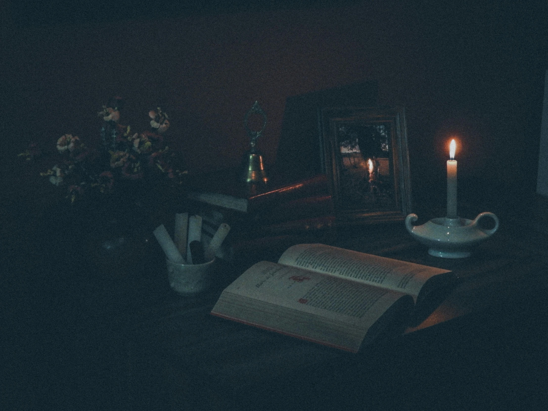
1. Estimate how far the open book located at (328,295) lies from the lit candle located at (451,182) in the physical scene.
About 0.35 m
2. 1.7 m — is the book page located at (315,294) closer than that to the camera? Answer yes or no.
Yes
3. Which of the open book and the white ceramic candle holder is the camera farther from?
The white ceramic candle holder
4. Kindly provide the distance between the flower bouquet located at (118,168) and the white ceramic candle holder located at (450,234).
About 0.51 m
5. Checking: how far is the brass bell located at (253,153) from the book page located at (315,294)?
About 0.35 m
6. How far away from the viewer does the flower bouquet sit?
About 1.26 m
7. checking depth order, the spot at pixel (383,272) or the brass bell nearer the camera?
The spot at pixel (383,272)
